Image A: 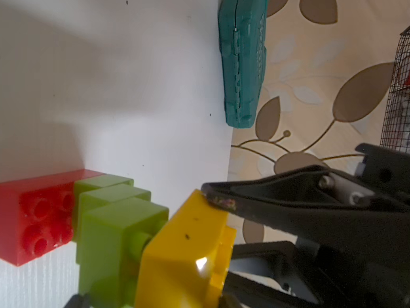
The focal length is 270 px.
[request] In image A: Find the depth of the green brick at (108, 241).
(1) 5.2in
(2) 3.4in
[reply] (2)
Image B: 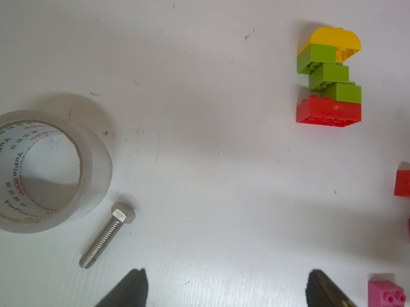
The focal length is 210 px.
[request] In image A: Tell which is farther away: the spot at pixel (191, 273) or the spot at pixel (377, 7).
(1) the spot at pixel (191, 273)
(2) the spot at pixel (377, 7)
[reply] (2)
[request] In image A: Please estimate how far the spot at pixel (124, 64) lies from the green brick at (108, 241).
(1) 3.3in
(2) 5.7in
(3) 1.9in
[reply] (2)
